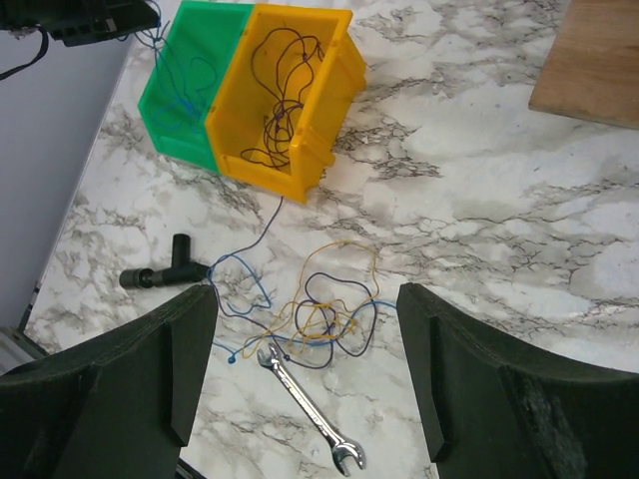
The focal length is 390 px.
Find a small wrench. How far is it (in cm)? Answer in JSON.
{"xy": [344, 448], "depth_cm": 35.7}
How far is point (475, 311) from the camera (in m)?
0.335
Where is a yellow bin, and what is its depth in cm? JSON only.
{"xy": [294, 77], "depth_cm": 46.2}
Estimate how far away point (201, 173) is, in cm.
51.0
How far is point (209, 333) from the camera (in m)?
0.139
